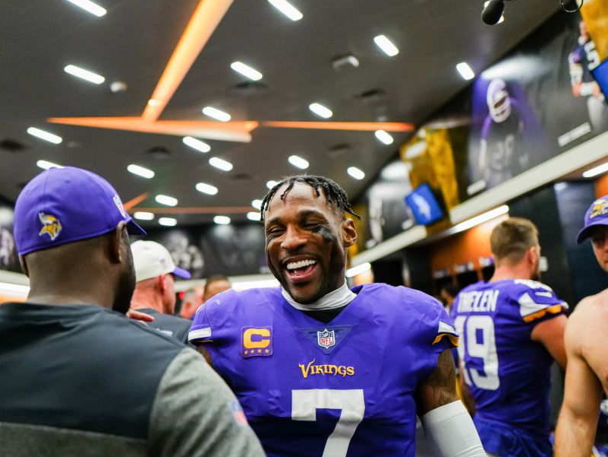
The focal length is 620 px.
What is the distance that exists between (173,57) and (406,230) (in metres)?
6.35

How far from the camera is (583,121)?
665 centimetres

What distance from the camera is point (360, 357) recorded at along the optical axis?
5.72 feet

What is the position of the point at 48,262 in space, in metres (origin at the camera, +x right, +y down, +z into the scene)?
(-0.50, 0.07, 1.16)

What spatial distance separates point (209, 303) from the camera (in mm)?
1899

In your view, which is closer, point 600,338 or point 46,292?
point 46,292

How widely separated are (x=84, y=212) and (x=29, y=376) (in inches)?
13.5

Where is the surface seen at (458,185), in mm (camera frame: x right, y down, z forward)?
(2323, -642, 9737)

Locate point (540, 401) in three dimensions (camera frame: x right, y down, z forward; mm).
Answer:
(1250, 927, 3422)

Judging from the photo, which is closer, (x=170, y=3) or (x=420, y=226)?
(x=170, y=3)

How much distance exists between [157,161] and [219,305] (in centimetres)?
1089

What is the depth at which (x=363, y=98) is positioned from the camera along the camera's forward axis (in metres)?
9.60

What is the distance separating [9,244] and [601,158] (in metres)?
12.9

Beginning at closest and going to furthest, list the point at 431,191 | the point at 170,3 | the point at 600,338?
the point at 600,338 → the point at 170,3 → the point at 431,191

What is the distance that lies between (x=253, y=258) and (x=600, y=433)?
47.2ft

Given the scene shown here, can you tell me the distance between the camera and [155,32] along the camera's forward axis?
689cm

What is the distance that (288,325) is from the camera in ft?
5.97

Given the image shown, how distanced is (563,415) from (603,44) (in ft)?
14.5

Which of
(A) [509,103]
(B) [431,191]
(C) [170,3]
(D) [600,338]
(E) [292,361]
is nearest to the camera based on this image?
(E) [292,361]

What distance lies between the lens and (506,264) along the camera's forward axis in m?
3.86

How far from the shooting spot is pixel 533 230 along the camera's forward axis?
12.7 ft

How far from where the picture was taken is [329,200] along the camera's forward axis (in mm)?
1933

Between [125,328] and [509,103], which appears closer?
[125,328]
